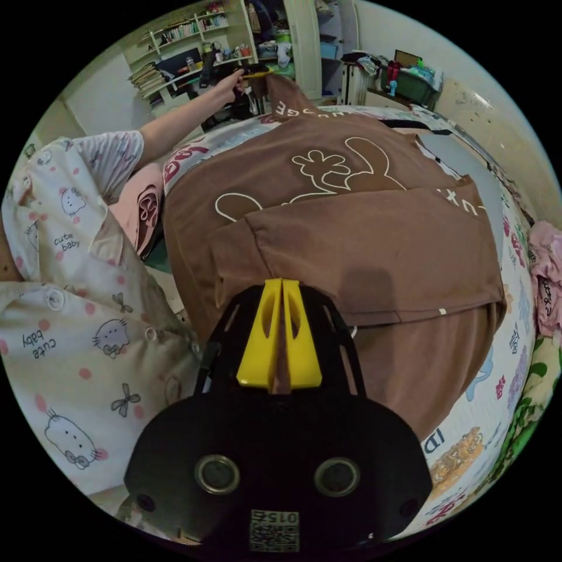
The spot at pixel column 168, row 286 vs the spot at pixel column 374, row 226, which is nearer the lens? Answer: the spot at pixel column 374, row 226
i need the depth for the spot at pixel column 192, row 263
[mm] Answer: around 255mm
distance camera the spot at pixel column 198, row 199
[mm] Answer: around 297mm
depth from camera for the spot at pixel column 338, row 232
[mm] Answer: around 232mm
